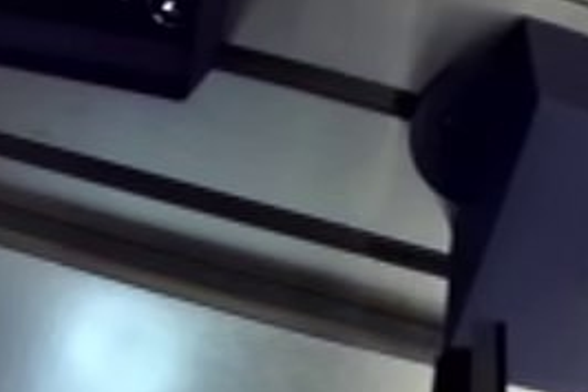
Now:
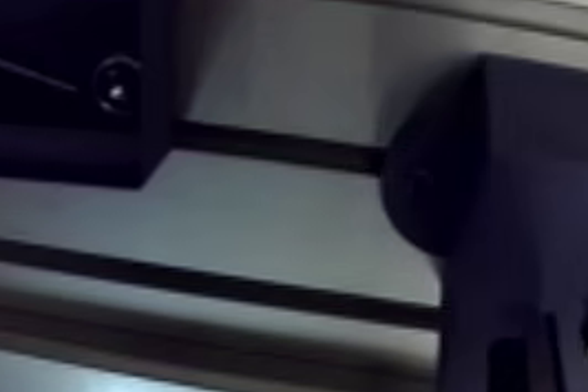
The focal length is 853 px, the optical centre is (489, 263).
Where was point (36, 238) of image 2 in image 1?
[58, 141]
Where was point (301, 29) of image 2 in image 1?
out of view
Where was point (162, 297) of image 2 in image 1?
[175, 213]
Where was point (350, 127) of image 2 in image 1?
[386, 69]
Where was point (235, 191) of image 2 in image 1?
[265, 117]
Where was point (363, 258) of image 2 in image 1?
[381, 197]
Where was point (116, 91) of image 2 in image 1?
[168, 5]
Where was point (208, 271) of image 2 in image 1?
[225, 192]
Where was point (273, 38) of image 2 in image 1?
out of view
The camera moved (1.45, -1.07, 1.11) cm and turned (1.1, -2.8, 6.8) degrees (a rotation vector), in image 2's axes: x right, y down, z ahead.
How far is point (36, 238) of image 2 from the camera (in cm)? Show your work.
Same point in image 1: (58, 141)
Lens distortion: too large to triangulate
Depth ≈ 24.8 cm
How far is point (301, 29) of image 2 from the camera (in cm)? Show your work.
Same point in image 1: out of view, so can't triangulate
Depth ≈ 22.0 cm
